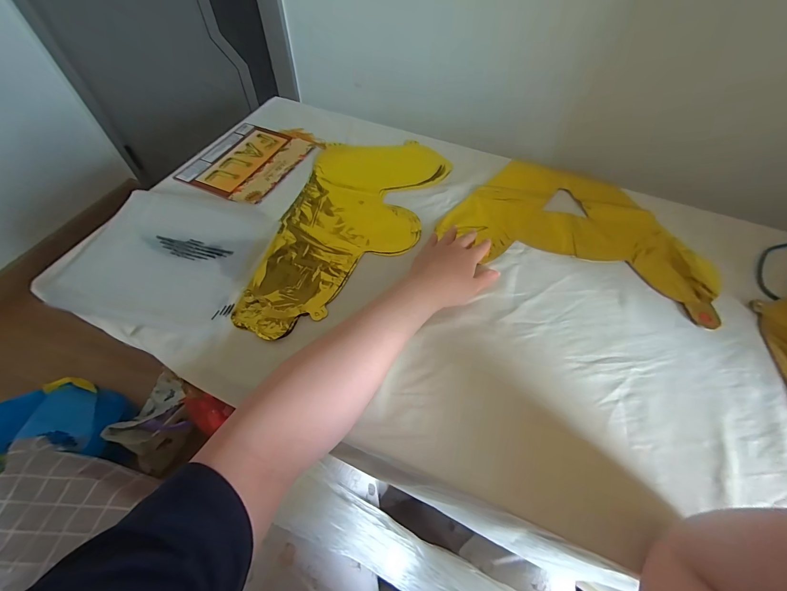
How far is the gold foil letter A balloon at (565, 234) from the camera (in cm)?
53.6
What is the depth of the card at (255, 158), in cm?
59.9
